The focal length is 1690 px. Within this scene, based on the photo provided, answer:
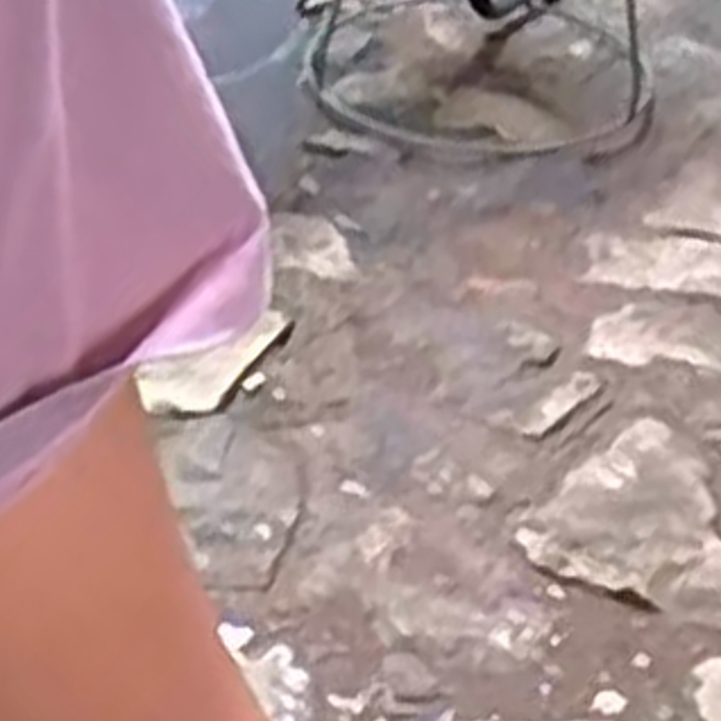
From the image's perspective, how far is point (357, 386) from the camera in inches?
51.58

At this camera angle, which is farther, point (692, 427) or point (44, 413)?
point (692, 427)

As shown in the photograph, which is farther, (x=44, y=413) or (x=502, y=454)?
(x=502, y=454)

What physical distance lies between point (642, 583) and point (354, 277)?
15.99 inches

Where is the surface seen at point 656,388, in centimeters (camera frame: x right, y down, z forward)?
(23.2, 2.2, 134.4)

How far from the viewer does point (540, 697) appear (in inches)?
41.76

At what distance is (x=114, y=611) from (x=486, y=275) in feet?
3.497

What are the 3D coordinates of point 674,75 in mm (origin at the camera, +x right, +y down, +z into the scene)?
(322, -293, 1737)

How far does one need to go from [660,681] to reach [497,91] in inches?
28.02

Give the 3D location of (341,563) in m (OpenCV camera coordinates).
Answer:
(-0.014, 0.137, 1.158)

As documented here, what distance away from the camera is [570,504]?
1.197 m

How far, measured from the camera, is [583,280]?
4.871ft

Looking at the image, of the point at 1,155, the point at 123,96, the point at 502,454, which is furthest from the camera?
the point at 502,454

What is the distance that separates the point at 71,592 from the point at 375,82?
53.43 inches

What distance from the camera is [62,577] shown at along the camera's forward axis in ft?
1.294

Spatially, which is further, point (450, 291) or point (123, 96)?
point (450, 291)

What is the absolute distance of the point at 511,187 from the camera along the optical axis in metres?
1.550

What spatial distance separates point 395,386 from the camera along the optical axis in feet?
4.357

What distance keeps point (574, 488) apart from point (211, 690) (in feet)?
2.699

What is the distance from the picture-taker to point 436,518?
1.218 m

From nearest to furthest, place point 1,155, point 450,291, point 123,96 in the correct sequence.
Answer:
point 1,155
point 123,96
point 450,291

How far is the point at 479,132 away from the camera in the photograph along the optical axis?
1.603 meters

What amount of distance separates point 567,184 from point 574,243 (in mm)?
55
